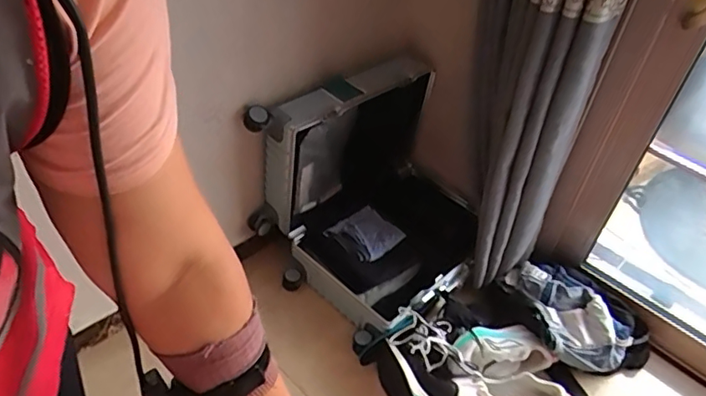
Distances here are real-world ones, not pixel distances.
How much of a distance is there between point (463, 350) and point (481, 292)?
0.222m

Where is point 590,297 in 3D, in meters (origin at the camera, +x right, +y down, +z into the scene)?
(0.608, 0.256, 1.375)

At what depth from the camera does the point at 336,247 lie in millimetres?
1451

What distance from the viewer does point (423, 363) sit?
1.236 m

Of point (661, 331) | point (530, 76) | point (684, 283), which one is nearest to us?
point (530, 76)

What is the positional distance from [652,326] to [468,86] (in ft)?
2.595

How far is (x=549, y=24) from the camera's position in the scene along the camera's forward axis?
108.0 cm

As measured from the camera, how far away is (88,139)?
0.274 m

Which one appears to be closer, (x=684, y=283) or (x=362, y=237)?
(x=362, y=237)

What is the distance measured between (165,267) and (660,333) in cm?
139.9

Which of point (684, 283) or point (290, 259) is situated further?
point (684, 283)

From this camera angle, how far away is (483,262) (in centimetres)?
144.4

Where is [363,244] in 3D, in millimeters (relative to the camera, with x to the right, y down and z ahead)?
(28, 125, 1448)

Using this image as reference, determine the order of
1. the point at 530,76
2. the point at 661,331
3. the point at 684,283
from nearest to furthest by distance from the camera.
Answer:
the point at 530,76 < the point at 661,331 < the point at 684,283

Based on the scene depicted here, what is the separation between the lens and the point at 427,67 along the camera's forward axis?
1521 mm

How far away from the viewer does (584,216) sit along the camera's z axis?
5.065 ft

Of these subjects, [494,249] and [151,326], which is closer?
[151,326]

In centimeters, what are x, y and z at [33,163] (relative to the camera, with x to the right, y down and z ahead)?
(-17.8, -1.9, 29.9)

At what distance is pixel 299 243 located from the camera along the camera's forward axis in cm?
145.8

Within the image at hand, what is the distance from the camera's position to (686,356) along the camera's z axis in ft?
4.473

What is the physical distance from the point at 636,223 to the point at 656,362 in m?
0.589

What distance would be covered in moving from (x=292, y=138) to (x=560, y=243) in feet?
3.001

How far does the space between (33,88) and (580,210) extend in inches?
60.26
